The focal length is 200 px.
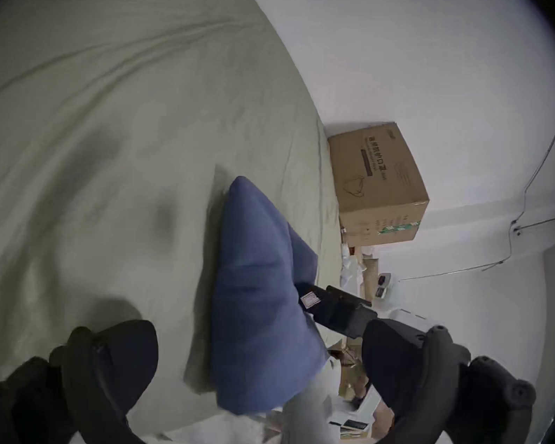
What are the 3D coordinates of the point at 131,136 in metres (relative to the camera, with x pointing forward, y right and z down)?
(0.092, -0.087, -0.054)

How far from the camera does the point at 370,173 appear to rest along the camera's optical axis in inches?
39.90

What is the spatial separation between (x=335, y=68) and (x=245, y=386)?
1211 millimetres

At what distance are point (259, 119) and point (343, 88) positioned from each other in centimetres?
97.8

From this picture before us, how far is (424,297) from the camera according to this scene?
2350 millimetres

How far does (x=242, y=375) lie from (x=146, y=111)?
185 millimetres

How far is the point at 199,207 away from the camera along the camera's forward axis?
0.461 ft

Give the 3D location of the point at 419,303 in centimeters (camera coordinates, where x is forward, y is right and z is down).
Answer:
(236.1, 216.6, 117.4)

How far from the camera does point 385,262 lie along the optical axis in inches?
104.29

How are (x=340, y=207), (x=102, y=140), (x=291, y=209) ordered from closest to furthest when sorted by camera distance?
(x=102, y=140) < (x=291, y=209) < (x=340, y=207)

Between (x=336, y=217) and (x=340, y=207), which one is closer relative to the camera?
(x=336, y=217)

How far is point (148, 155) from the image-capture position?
0.103 metres

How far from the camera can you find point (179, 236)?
0.120m

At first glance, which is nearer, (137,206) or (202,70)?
(137,206)

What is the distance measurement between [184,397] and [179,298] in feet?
0.244

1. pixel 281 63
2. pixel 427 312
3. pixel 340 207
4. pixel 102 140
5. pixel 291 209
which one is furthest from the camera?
pixel 427 312

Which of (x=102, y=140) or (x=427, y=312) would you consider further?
(x=427, y=312)

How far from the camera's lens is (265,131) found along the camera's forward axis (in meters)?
0.283

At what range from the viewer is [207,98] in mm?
166

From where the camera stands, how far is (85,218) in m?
0.065

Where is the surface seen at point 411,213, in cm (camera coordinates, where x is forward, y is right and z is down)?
(92.1, 72.3, -5.2)

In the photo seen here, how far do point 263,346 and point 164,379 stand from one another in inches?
2.67

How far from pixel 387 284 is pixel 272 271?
0.620ft
